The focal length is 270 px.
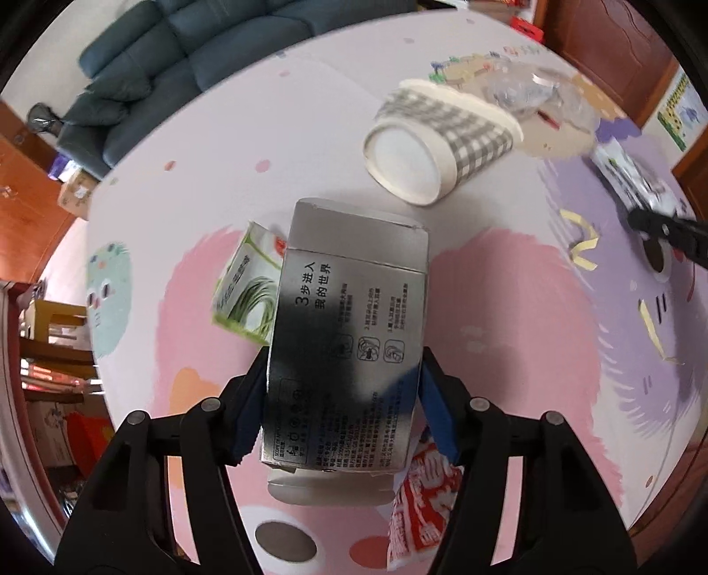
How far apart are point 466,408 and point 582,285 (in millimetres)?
147

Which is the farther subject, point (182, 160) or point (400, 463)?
point (182, 160)

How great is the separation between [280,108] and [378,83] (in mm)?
101

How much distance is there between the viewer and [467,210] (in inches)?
6.55

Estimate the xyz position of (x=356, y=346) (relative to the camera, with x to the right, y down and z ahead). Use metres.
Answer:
(0.003, 0.026, 0.102)

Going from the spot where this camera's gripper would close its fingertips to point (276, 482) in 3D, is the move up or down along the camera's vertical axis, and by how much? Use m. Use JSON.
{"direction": "down", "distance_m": 0.054}

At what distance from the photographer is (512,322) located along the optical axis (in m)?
0.142

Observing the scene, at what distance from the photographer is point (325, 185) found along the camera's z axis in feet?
0.615

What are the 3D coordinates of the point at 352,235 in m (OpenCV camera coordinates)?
(0.001, -0.018, 0.111)

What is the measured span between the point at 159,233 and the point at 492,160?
0.959 feet

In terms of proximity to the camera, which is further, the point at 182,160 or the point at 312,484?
the point at 182,160

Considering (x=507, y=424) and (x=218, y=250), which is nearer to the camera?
(x=507, y=424)

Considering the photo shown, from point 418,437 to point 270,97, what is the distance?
32.7 centimetres

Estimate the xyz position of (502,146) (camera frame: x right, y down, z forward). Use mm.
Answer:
(124, -108, 176)

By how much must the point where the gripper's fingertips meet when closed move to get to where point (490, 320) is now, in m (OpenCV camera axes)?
(0.084, -0.010, 0.014)

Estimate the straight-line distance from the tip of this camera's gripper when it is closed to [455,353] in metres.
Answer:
0.063

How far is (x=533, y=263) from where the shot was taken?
0.150 meters

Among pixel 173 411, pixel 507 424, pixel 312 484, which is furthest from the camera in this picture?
pixel 173 411

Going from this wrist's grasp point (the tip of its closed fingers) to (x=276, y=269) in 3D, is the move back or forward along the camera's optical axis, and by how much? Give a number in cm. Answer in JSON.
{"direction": "forward", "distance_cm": 3.6}

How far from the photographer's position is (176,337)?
17.1 centimetres

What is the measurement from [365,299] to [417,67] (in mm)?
279

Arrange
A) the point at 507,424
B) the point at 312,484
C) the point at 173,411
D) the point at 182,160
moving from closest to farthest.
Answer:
1. the point at 507,424
2. the point at 312,484
3. the point at 173,411
4. the point at 182,160

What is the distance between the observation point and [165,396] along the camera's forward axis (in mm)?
160

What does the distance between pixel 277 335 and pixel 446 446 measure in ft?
0.235

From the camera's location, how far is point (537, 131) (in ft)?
0.593

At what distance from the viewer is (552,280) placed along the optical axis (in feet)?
0.474

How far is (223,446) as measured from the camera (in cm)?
6.0
